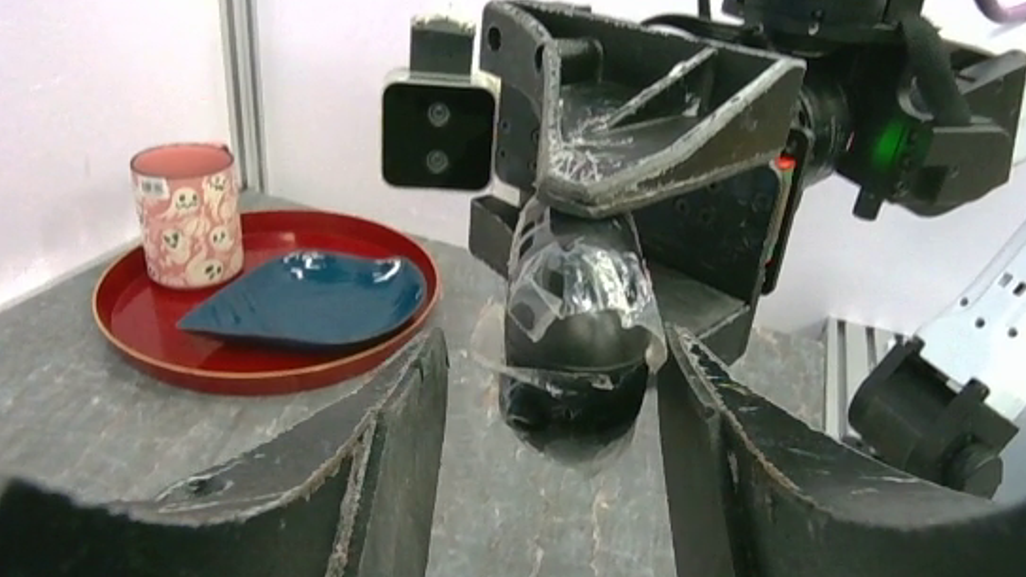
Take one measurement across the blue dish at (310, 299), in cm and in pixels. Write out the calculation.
Actual size ~ 18.7 cm
Edges: (205, 300), (422, 300)
Apparent size = 422 - 205 = 217 px
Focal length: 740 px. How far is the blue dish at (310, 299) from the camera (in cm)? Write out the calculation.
Depth = focal length * actual size / apparent size = 740 * 18.7 / 217 = 63.8 cm
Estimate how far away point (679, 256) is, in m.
0.213
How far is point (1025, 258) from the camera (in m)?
0.437
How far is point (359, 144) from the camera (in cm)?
89.0
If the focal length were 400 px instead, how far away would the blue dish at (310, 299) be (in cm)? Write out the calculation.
Depth = focal length * actual size / apparent size = 400 * 18.7 / 217 = 34.5 cm
